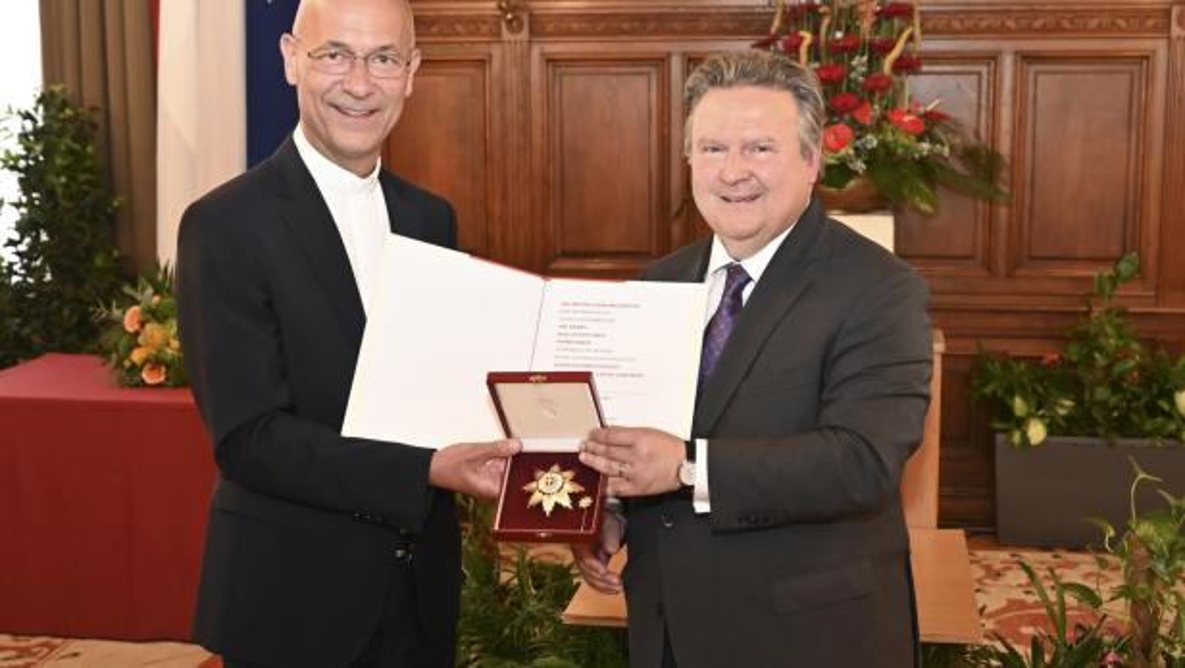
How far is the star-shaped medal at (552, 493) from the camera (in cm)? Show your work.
Endpoints: (527, 504), (584, 487)
True span ≈ 8.8 cm
Apparent span = √((584 - 527)² + (504 - 487)²) = 59 px
Focal length ≈ 1480 px
Depth = focal length · true span / apparent span = 1480 · 8.8 / 59 = 220.7 cm
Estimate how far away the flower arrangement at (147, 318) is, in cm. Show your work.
Endpoints: (158, 265), (158, 386)
True span ≈ 40.0 cm
Apparent span = 386 - 265 = 121 px
Depth = focal length · true span / apparent span = 1480 · 40.0 / 121 = 489.3 cm
